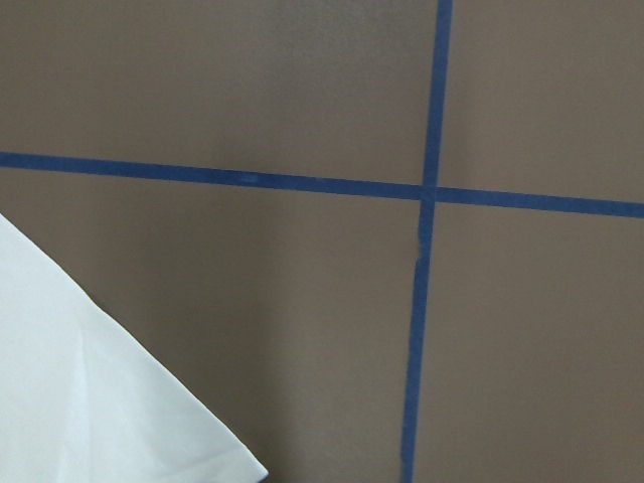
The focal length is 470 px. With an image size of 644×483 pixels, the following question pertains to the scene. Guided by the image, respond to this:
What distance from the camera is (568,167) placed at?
1.026ft

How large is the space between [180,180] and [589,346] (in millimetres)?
299

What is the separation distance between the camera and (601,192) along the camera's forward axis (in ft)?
1.029

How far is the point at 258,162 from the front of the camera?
0.311 meters

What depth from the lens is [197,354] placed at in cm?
31.5

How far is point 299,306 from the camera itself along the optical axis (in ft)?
1.032

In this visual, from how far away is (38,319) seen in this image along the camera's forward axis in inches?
12.28

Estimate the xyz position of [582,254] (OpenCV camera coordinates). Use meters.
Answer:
(0.175, 0.010, 0.315)

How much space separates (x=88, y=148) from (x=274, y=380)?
0.200m

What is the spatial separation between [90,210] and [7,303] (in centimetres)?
8.4

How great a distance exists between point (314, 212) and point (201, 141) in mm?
89

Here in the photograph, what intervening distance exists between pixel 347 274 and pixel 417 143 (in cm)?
9.9

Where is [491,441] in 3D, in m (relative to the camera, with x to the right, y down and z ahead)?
(0.115, 0.138, 0.319)

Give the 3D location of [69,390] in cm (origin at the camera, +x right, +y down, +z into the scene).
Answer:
(-17.1, 10.2, 31.4)

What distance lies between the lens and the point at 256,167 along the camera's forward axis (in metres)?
0.311

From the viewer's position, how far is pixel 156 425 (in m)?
0.315

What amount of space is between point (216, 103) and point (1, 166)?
0.493 ft

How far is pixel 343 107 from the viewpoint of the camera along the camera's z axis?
31.0 centimetres
